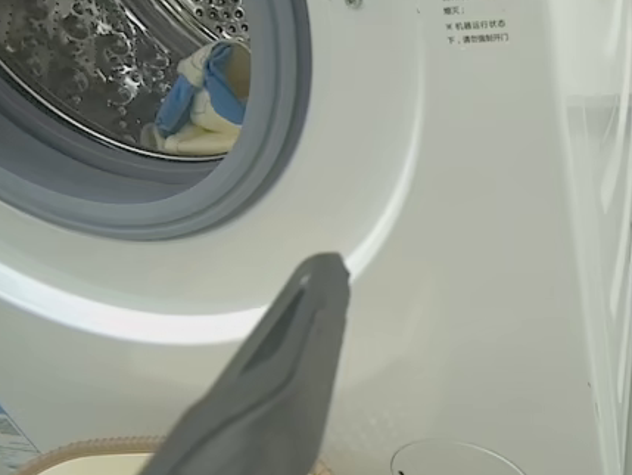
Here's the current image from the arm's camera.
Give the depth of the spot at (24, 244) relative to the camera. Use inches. 22.5in
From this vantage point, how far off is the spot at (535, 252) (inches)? 14.7in
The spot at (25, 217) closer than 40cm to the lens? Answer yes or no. no
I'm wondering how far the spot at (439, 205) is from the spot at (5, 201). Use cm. 30.9cm
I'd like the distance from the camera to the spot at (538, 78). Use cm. 31.0cm
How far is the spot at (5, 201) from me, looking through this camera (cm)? 54.0cm
